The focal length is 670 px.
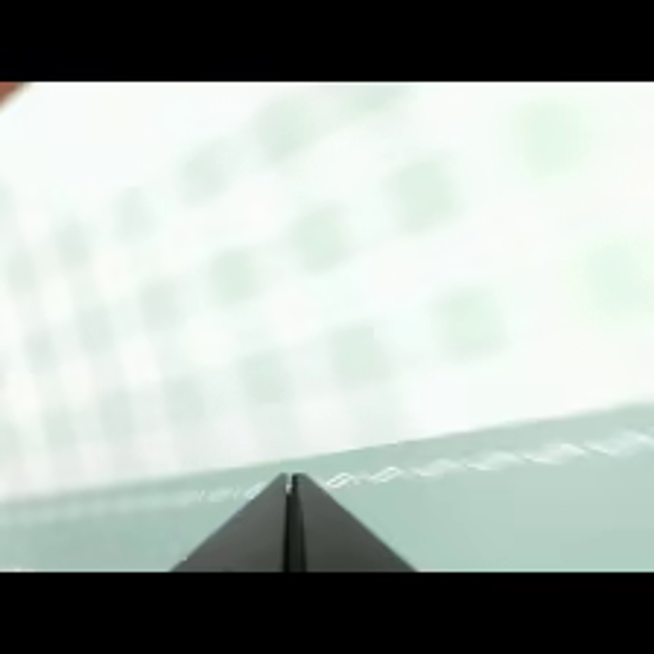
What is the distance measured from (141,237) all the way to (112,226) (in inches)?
1.30

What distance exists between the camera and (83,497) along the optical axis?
610mm

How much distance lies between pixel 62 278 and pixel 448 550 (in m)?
0.40

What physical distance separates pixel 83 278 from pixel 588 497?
1.414ft

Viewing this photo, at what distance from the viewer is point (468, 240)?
395 millimetres

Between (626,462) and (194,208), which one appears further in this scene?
(194,208)

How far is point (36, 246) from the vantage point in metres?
0.61

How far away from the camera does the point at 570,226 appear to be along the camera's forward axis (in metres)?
0.36

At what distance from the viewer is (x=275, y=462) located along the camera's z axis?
48.7 cm

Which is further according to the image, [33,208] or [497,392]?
[33,208]

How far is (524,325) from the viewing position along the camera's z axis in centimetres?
37.9

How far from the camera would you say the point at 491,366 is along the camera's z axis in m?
0.39

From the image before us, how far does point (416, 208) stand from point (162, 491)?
30.9cm

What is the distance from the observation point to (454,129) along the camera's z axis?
1.308 ft

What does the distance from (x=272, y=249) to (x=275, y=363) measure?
8.1 cm

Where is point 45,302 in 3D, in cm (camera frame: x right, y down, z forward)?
(-22.0, -5.6, 61.6)

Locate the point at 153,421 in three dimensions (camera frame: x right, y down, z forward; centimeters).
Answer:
(-10.8, 4.9, 55.4)

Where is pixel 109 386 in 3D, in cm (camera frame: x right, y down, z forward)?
(-15.1, 2.0, 58.0)

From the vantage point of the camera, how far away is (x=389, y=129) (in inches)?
16.43

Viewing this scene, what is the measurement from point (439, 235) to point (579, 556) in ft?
0.66
